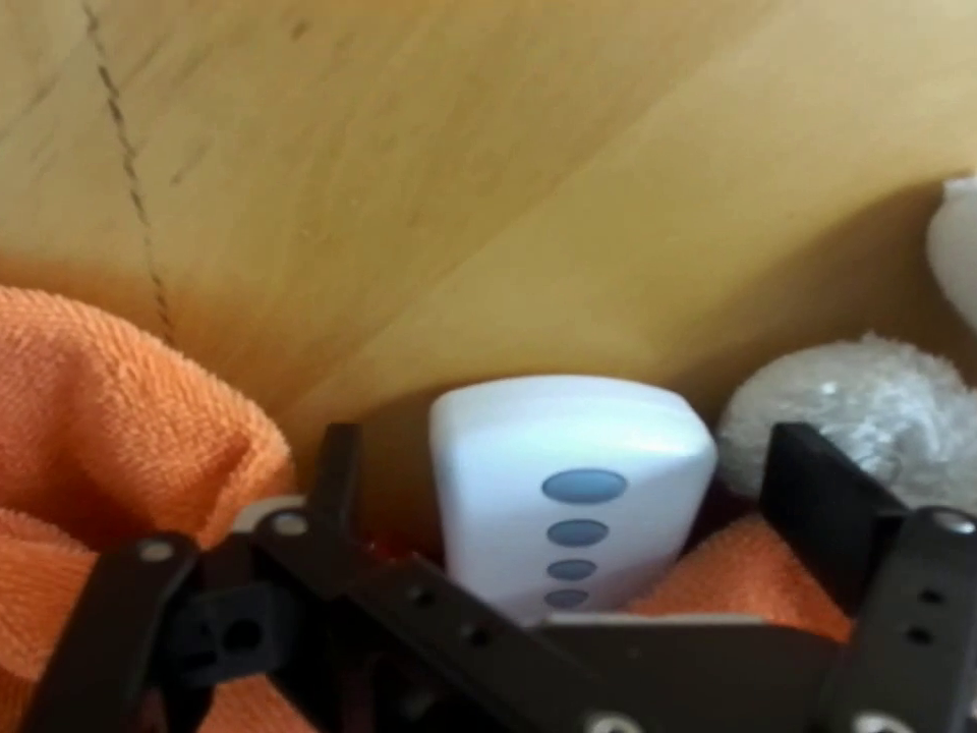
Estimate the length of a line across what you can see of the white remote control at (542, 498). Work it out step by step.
Physical span ≈ 5.8 cm
Opposite edges: (439, 512), (712, 475)
Apparent span = √((712 − 439)² + (512 − 475)²) = 275 px
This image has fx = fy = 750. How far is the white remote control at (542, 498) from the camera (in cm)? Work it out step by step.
Distance = focal length × physical span ÷ apparent span = 750 × 5.8 ÷ 275 = 15.8 cm
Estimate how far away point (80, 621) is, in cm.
9.3
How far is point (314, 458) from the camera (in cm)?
18.1
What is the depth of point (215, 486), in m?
0.15
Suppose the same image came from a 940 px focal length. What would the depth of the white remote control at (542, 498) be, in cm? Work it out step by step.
Distance = focal length × physical span ÷ apparent span = 940 × 5.8 ÷ 275 = 19.8 cm
